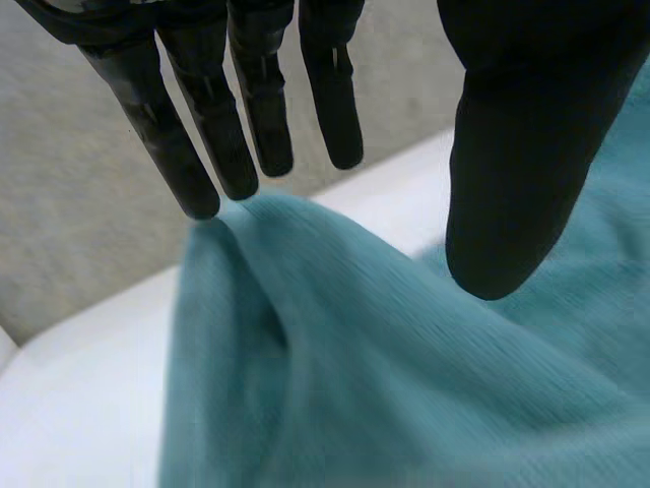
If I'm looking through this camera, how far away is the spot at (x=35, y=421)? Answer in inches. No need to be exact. 15 inches.
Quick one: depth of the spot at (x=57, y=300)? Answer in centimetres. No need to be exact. 62 centimetres.
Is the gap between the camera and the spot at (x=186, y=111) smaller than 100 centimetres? Yes.
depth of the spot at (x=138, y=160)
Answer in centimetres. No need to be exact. 61 centimetres.
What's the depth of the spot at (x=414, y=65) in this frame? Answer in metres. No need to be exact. 0.73 metres.
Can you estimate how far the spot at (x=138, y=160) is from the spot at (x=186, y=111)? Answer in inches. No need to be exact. 4 inches.
